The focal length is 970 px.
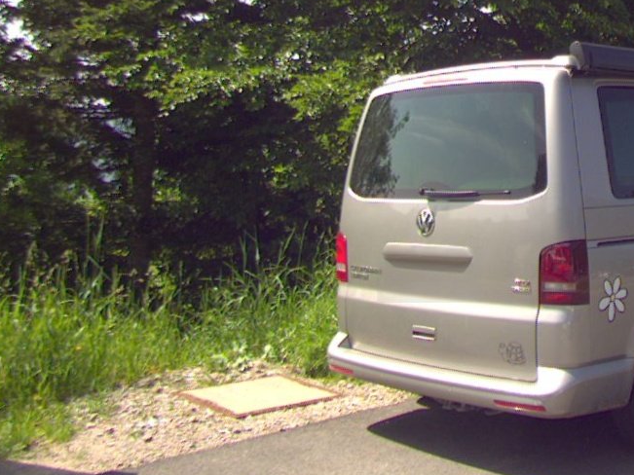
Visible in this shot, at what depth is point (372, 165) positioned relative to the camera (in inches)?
211

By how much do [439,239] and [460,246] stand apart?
0.13m

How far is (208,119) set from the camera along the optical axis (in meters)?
12.2

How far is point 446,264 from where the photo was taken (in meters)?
4.97

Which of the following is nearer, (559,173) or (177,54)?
(559,173)

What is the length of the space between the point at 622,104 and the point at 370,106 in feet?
5.10

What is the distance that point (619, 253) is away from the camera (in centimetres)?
442

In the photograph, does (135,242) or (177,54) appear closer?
(177,54)

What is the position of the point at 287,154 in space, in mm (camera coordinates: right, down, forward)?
(-293, -871, 10621)

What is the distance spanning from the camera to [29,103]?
40.2 feet

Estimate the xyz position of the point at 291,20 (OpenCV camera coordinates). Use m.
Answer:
(-0.26, -2.19, 10.24)

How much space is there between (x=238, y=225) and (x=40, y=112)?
3254 mm

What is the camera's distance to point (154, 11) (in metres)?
11.5

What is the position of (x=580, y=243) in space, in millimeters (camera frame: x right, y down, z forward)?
(1210, 37, 4351)

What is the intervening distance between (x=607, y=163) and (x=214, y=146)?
9.47m

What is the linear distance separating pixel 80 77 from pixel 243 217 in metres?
2.66

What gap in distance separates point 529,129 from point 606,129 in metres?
0.41

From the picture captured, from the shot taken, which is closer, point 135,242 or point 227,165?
point 227,165

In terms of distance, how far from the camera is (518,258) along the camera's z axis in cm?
447

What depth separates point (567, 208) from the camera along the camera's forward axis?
4.30 meters

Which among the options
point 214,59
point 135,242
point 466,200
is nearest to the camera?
point 466,200

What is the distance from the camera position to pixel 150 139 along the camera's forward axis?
13281 millimetres

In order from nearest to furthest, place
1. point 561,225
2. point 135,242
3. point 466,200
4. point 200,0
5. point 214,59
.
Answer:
1. point 561,225
2. point 466,200
3. point 214,59
4. point 200,0
5. point 135,242
